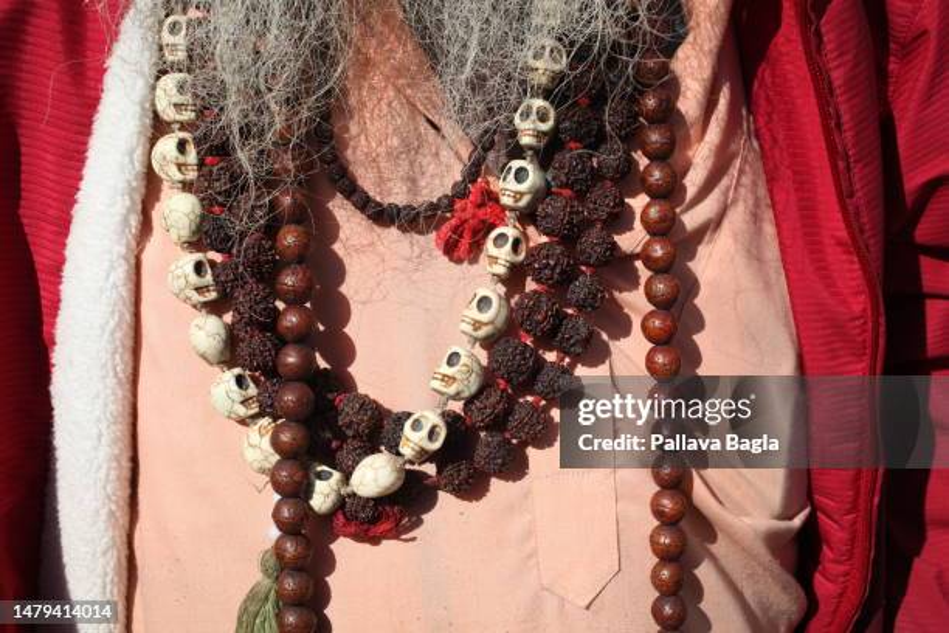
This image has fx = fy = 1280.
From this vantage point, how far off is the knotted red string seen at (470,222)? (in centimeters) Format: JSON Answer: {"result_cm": 57.8}
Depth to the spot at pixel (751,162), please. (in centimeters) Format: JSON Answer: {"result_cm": 59.9}
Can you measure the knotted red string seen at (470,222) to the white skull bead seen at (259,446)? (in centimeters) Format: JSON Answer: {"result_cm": 13.7}
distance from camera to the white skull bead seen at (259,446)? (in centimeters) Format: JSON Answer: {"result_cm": 56.7}
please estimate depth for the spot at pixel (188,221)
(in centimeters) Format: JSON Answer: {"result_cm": 56.8}
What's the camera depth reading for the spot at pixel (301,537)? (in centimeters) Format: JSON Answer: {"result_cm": 56.0}
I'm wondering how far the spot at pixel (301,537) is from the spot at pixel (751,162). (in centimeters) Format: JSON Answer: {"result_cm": 26.8}
